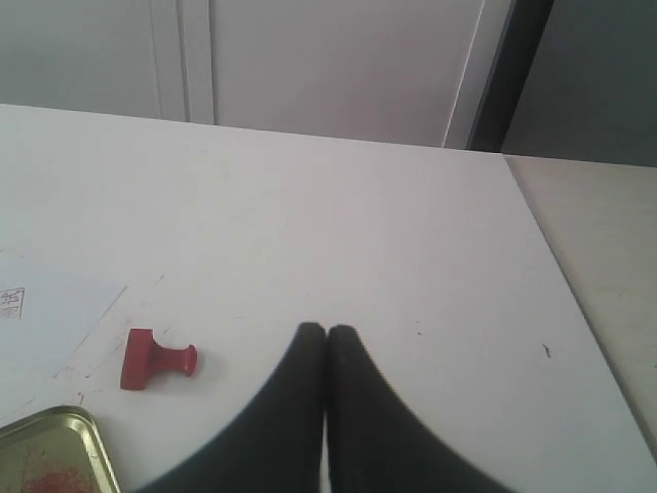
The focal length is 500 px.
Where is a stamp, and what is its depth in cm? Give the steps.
Location: (155, 359)
Edges: (125, 357), (195, 370)
Size in the image = sqrt((195 - 125)^2 + (370 - 357)^2) = 71 px
True size: about 5.4 cm
Distance from the camera = focal length * true size / size in the image = 500 * 5.4 / 71 = 38.0 cm
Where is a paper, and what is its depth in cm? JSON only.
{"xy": [41, 309], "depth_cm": 44.2}
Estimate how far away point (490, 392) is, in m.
0.417
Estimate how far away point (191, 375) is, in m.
0.404
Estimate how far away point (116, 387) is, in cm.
39.1
